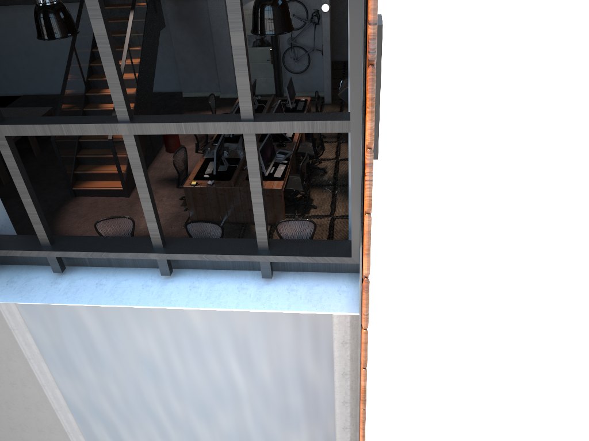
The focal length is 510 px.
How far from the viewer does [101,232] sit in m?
7.65

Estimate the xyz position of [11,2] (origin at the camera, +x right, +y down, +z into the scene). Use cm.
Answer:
(-674, -521, 1214)

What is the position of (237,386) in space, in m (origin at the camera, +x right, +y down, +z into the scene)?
(-0.47, 1.37, 4.20)

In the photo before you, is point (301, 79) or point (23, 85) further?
point (23, 85)

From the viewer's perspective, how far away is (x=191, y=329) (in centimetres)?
386

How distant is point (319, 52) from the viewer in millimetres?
13273

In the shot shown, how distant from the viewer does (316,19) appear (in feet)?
42.0

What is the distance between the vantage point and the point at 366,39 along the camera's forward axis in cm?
210

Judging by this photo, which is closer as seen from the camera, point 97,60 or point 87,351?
point 87,351

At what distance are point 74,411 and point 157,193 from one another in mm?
5973

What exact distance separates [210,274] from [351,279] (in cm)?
86

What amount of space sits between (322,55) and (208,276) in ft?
37.0

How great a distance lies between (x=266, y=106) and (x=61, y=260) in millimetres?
8959

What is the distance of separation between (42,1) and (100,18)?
12.4 ft

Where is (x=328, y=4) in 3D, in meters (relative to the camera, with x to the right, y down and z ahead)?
(0.79, -5.08, 12.00)

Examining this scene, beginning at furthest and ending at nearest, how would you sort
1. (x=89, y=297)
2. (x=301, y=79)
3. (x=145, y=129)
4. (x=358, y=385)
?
1. (x=301, y=79)
2. (x=358, y=385)
3. (x=89, y=297)
4. (x=145, y=129)

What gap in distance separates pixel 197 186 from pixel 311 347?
5.55 m

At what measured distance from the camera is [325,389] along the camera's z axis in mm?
4097

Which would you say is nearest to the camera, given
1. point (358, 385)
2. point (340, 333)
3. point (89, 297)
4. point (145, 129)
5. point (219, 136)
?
point (145, 129)

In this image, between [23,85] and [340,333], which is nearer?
[340,333]

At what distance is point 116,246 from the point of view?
3.01 m

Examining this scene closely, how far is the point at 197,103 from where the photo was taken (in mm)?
14070

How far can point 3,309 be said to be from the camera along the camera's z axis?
3.96 metres
